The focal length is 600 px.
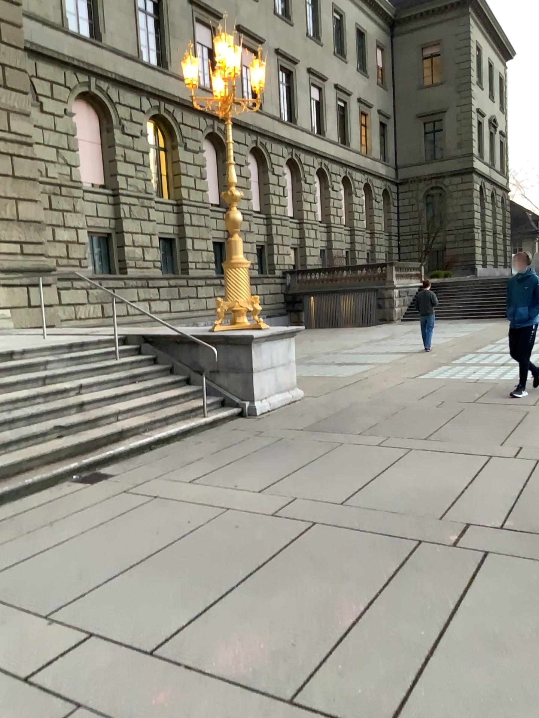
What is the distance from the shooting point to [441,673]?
96.6 inches

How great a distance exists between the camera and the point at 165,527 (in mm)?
4211

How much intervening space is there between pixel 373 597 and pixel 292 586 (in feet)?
1.48

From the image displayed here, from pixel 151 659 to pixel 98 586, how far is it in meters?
0.85

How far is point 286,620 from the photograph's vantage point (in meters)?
2.92

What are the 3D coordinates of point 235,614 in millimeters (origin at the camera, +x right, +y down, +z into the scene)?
(-164, 1326, 3000)

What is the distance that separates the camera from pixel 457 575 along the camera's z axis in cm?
326

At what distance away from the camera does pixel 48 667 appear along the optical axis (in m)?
2.66

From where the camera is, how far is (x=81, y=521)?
173 inches

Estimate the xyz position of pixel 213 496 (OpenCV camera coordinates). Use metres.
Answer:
(-0.44, 1.17, 4.80)

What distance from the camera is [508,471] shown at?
4.90 m

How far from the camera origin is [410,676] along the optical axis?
2.45 m

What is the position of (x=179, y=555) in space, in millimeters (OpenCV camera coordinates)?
(-556, 1282, 3736)

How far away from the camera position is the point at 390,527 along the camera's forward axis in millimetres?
3982
